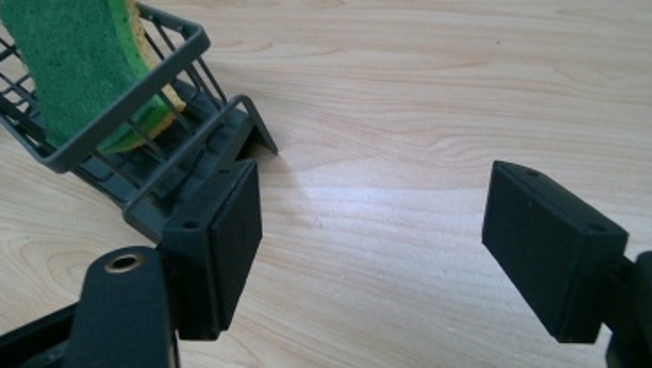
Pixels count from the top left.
1. How far into the scene is point 620,283, counting from the camera? Answer in mm.
65 mm
2. Say how far point 645,128 is from point 101,9. Answer in mm.
297 mm
3. From this vantage point, how far off is point 424,140? Answer in mm.
241 mm
4. Could you tell me how far apart point 472,285 and point 424,140 really are? Answer in mm.
94 mm
5. Which is at less depth: point 204,347 or point 296,82?
point 204,347
6. Checking: how far is point 101,9 from my camera right now? Answer in mm.
191 mm
